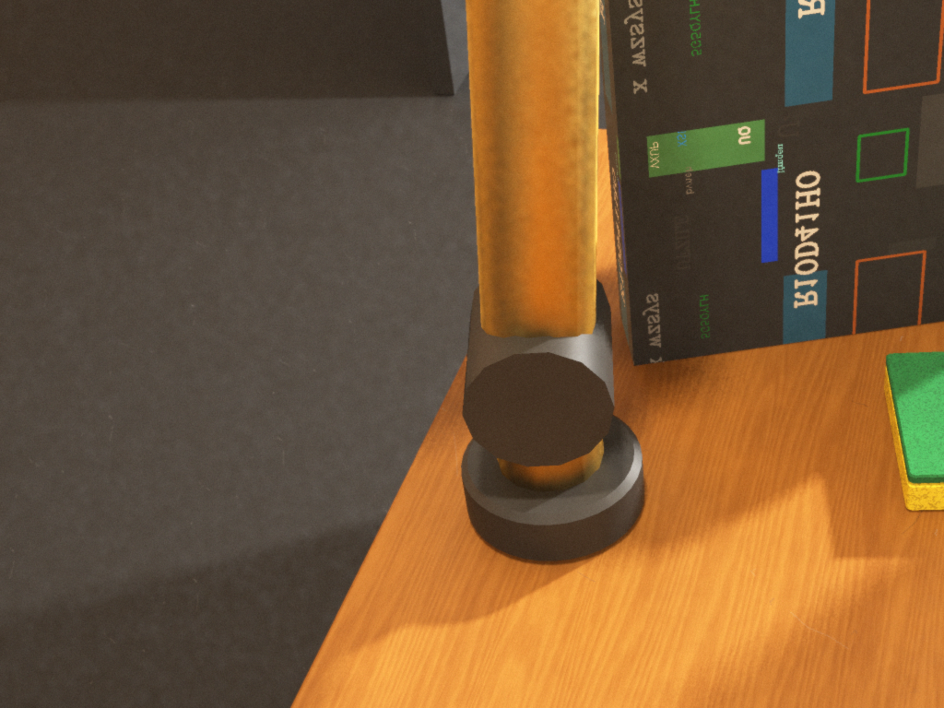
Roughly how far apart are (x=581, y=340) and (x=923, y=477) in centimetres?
20.1

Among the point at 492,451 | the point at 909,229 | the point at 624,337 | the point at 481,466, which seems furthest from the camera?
the point at 624,337

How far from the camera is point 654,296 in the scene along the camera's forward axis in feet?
2.975

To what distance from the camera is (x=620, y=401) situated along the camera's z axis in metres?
0.915

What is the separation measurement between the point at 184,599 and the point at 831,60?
1138mm

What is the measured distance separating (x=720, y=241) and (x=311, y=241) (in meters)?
1.452

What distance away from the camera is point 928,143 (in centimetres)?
85.7

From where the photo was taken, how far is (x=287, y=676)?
1627 millimetres

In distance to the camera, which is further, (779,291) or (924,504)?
(779,291)

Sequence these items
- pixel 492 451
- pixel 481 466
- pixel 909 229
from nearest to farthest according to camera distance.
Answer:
pixel 492 451 → pixel 481 466 → pixel 909 229

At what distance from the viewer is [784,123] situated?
0.842 m

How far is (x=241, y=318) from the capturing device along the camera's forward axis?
2.151 m

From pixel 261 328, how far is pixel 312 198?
0.330 meters

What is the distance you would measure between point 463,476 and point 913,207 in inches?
11.99

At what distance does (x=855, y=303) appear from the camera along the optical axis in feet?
3.027

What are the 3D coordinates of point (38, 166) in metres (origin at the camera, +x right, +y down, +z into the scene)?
(-0.728, -0.315, 2.565)

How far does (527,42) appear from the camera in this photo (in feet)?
2.126

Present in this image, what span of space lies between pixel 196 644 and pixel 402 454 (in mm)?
358

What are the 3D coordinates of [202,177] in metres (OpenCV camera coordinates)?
(-0.436, -0.286, 2.471)

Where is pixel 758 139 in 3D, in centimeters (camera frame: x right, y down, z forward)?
(15.9, -11.9, 84.7)

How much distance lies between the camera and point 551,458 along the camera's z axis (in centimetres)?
77.9

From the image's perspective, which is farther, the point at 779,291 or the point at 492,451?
the point at 779,291
